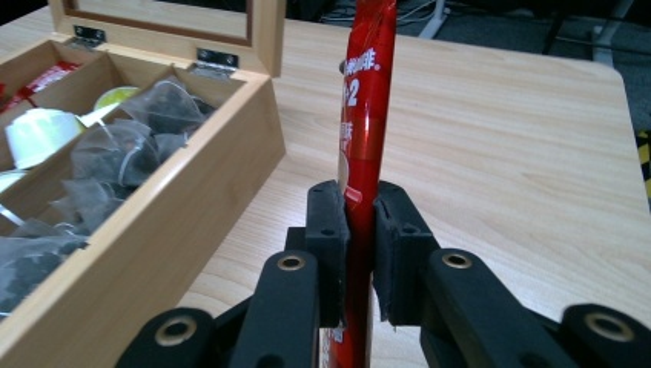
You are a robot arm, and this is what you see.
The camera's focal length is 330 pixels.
1. So how far away from us is the spot at pixel column 286, row 77 in this picture in inches?
14.3
2. Report the depth value at the spot at pixel column 140, row 243. [inches]
6.5
3. What's the depth to the spot at pixel column 505, row 32 in inches?
65.8
4. Tell me how far it is between the spot at pixel column 140, row 243 and the spot at pixel column 386, row 198. [inches]
5.2
5. In terms of distance from the camera, by what margin does the spot at pixel column 616, row 22 exceed the spot at pixel column 372, row 190 in inches?
57.0
6. Is the spot at pixel column 386, row 198 in excess of 5.1 in from the lens? True or false?
False
